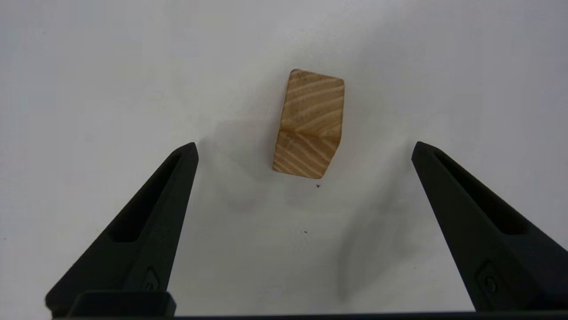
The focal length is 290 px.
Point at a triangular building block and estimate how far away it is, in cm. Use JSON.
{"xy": [310, 124], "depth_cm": 11.4}
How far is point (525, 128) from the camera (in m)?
0.134
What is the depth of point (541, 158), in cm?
13.8
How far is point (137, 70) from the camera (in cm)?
13.0
